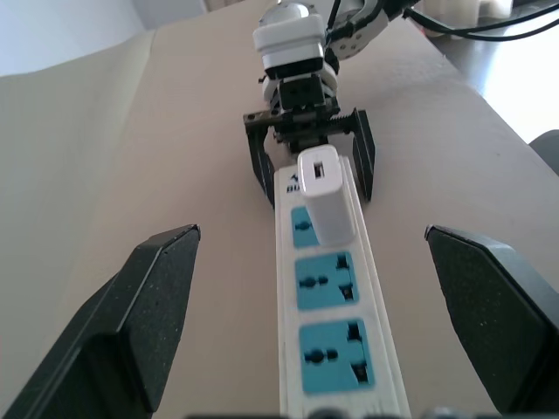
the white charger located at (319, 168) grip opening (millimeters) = 21
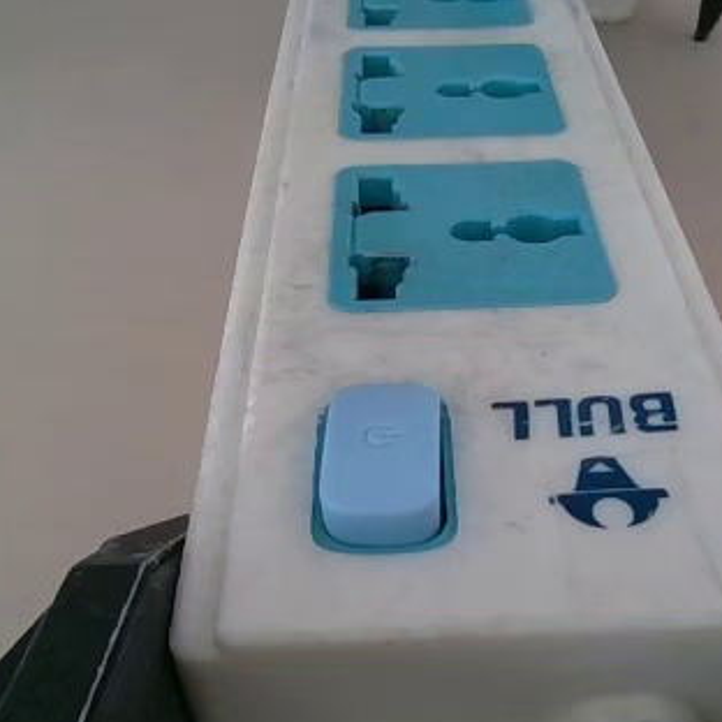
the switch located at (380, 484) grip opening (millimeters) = 11
